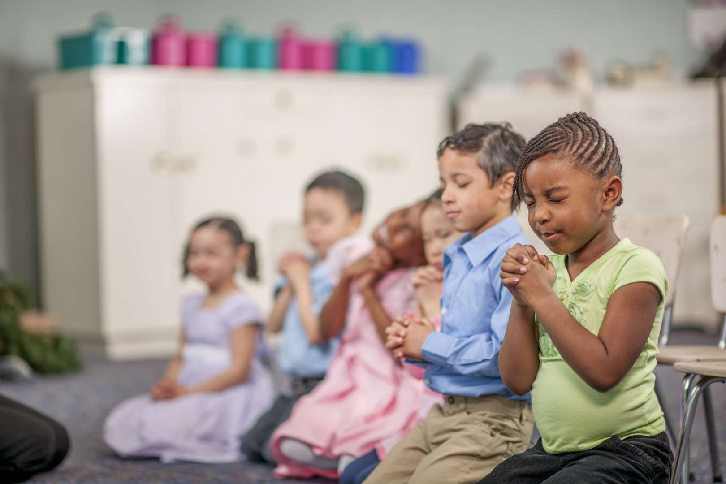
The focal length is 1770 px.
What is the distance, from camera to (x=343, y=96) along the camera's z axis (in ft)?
28.8

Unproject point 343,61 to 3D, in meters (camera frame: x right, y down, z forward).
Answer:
(-0.10, -0.91, 8.90)

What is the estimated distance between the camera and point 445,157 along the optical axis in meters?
3.01

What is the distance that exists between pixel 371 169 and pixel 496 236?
5923mm

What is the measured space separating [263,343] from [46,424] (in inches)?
43.7

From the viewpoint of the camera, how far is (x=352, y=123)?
8.79 m

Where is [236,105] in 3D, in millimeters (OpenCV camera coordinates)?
(-608, -657, 8523)

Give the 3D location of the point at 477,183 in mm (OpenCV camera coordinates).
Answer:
(190, -97, 2943)

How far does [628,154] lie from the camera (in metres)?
8.85

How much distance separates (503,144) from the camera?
2.99 metres

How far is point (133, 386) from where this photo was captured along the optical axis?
6.65 meters

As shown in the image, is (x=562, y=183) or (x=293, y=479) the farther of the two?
(x=293, y=479)

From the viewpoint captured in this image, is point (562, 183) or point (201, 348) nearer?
point (562, 183)

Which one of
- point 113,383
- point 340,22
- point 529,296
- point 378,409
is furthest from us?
point 340,22

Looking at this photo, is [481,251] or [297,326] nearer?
[481,251]

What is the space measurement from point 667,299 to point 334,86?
5.31 m

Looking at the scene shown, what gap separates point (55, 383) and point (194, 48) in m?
2.15

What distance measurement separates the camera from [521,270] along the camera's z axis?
2207 mm

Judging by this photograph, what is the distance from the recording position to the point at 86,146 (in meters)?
8.28

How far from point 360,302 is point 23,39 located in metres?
5.53

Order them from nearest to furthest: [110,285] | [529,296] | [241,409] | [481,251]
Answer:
1. [529,296]
2. [481,251]
3. [241,409]
4. [110,285]

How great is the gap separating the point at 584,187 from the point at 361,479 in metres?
1.39

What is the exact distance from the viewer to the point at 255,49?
865 cm
